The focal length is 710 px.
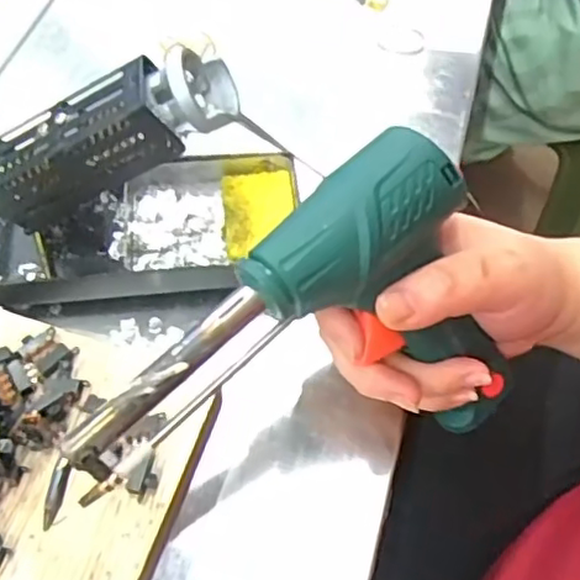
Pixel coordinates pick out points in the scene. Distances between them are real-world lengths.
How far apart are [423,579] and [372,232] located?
1.093ft

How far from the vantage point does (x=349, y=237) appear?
0.26m

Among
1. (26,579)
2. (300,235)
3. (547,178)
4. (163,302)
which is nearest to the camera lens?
(300,235)

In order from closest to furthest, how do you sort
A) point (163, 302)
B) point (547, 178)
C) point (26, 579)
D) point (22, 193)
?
point (26, 579), point (22, 193), point (163, 302), point (547, 178)

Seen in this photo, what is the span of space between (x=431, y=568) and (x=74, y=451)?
13.51 inches

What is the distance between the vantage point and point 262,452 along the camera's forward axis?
15.20 inches

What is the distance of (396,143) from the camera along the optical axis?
0.877 feet

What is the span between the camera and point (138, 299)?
37.0cm

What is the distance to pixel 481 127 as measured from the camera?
78.0cm

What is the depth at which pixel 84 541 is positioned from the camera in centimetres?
29.1

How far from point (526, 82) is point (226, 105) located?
515mm

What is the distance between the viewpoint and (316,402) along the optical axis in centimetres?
39.1

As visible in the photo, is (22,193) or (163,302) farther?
(163,302)

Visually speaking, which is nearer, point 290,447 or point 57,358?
point 57,358

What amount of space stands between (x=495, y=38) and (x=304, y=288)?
593 millimetres

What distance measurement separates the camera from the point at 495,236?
12.16 inches

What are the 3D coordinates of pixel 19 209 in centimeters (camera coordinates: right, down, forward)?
(-12.7, -3.8, 33.0)

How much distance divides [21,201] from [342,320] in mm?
160

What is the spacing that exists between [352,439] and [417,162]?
0.582 ft

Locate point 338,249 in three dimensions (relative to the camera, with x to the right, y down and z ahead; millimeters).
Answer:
(17, -14, 256)

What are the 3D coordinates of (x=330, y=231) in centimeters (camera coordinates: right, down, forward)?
(1.4, -2.1, 25.5)

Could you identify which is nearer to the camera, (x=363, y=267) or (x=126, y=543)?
(x=363, y=267)

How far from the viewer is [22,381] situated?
1.056 ft
